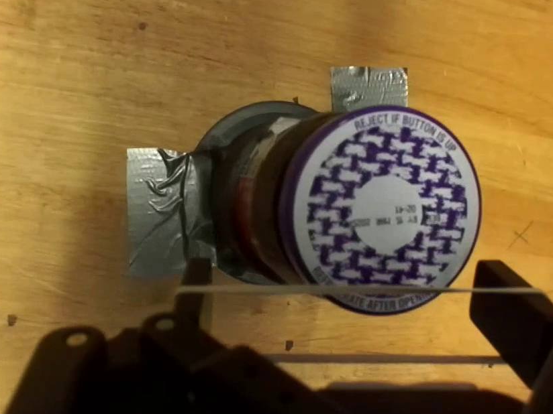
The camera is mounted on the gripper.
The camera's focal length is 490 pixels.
Which one is closer up, the spot at pixel (192, 270) or the spot at pixel (108, 292)? The spot at pixel (192, 270).
What distance is the spot at pixel (255, 332) from the camera at? 28.6 cm.
Depth estimate for the spot at pixel (470, 133), please. 30.9 cm.
I want the one farther from the camera, the spot at pixel (325, 274) or the spot at pixel (268, 330). The spot at pixel (268, 330).
how far the spot at pixel (325, 274) from the spot at pixel (108, 292) 16.1 cm.
At what distance from the camera does the spot at pixel (437, 89) appear? 30.1 cm.
Not the pixel distance, the real one: how far is the spot at pixel (268, 330) from the spot at pixel (192, 270)? 15.6 cm.
